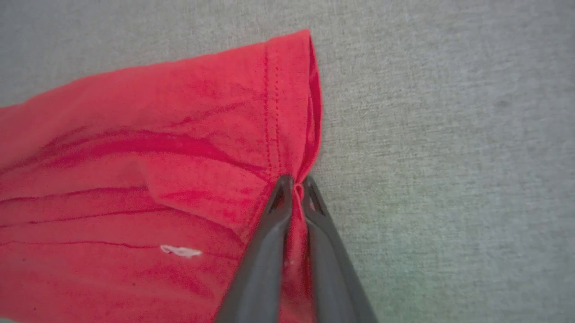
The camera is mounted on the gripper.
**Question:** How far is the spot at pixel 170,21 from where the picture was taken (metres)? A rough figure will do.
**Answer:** 0.12 meters.

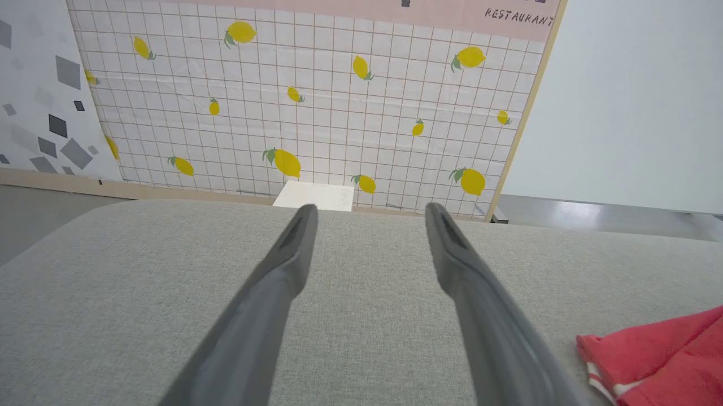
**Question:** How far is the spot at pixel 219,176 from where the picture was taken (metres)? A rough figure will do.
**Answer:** 0.92 meters.

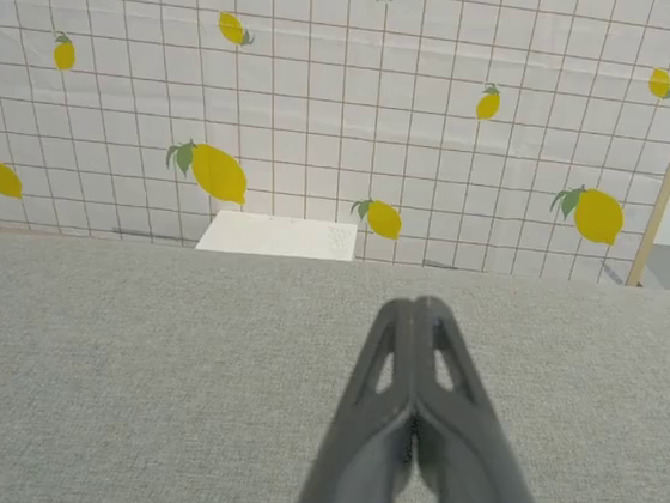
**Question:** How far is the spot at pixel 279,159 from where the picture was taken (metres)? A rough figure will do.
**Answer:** 0.91 meters.

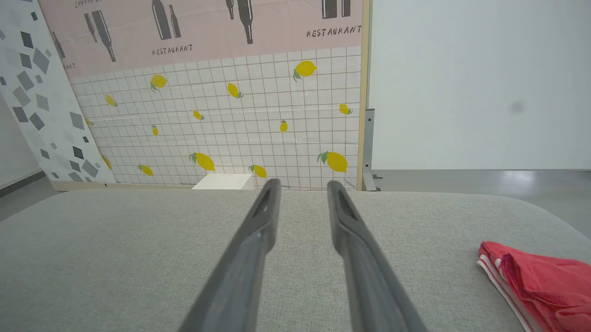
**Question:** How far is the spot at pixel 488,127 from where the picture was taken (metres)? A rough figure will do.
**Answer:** 0.92 meters.

